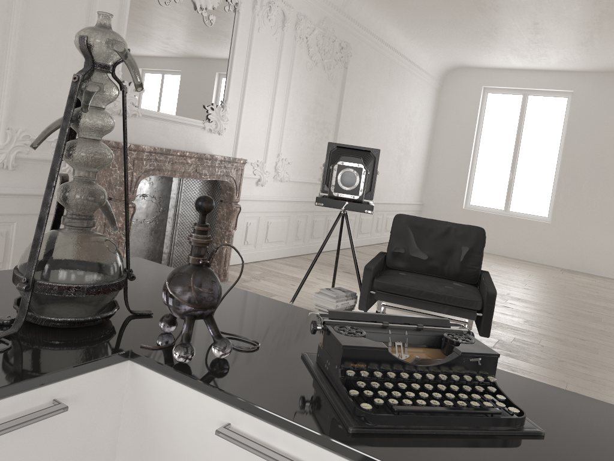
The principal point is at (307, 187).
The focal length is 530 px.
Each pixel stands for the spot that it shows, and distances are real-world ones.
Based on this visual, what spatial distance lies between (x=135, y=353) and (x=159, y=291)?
0.44 meters

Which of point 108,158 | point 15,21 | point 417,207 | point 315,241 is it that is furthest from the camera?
point 417,207

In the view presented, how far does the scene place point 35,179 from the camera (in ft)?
12.8

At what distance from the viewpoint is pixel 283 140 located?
667 cm

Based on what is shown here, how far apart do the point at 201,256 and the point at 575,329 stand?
5.48 metres

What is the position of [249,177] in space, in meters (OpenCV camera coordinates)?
(-0.67, -0.12, 6.13)

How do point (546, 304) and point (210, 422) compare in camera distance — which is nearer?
point (210, 422)

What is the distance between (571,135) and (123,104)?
10.8m

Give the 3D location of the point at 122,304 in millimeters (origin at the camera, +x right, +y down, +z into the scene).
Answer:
(-449, 283, 1287)

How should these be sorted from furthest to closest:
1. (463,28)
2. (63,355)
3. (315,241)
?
(463,28) > (315,241) > (63,355)

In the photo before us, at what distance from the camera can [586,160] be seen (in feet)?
33.5

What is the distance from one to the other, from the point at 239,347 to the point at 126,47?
671 millimetres

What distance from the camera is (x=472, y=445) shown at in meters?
0.84

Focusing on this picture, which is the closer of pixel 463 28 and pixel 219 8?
pixel 219 8

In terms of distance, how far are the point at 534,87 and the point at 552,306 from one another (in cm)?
571

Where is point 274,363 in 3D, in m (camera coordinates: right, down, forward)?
(-0.07, 0.35, 1.06)

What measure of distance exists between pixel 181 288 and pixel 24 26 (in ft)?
11.3

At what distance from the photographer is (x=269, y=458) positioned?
810 millimetres

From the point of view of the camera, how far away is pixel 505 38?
8813mm

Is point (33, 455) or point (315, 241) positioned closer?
point (33, 455)

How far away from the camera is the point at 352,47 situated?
25.8ft

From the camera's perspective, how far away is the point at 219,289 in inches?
41.7

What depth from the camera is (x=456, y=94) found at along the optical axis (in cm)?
1151
